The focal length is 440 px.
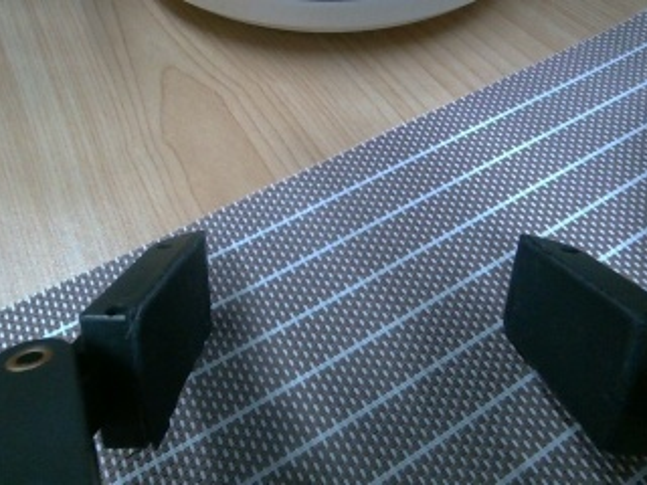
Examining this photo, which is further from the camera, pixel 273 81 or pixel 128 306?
pixel 273 81

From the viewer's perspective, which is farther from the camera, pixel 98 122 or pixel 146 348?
pixel 98 122

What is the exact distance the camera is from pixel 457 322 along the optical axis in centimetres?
10.4

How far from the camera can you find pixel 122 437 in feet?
0.212

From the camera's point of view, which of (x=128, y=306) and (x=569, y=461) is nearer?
(x=128, y=306)

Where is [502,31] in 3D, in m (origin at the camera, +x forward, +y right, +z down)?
(0.157, 0.064, -0.076)

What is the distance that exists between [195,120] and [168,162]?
1.8 centimetres

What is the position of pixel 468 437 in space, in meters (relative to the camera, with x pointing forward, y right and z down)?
(0.092, 0.030, 0.041)

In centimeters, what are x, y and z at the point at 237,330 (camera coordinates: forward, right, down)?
(10.3, -2.0, 2.1)

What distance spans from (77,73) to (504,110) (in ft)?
0.465

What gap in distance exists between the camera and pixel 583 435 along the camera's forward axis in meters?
0.092

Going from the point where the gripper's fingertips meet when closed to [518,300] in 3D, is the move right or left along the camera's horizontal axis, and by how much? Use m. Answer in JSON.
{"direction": "right", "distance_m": 0.032}

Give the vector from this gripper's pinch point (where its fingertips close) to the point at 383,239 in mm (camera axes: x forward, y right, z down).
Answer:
(3, 9, -7)

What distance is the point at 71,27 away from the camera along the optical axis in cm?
16.0

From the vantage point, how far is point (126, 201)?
12.2 centimetres

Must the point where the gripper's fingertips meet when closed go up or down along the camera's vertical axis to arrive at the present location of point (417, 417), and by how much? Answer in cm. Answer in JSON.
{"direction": "down", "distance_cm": 3.1}

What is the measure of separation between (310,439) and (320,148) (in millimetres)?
80

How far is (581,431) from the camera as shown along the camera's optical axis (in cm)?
9.3

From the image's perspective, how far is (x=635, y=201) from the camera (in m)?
0.121

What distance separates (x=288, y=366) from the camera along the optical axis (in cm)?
9.9

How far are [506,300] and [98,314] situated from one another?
8.6 cm

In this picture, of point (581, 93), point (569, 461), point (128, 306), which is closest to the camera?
point (128, 306)

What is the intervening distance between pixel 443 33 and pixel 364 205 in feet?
0.265

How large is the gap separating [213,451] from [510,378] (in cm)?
6.6

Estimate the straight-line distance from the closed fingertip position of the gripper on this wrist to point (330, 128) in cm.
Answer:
4.7

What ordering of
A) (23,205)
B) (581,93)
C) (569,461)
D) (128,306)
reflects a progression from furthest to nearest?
(581,93)
(23,205)
(569,461)
(128,306)

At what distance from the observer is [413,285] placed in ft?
0.358
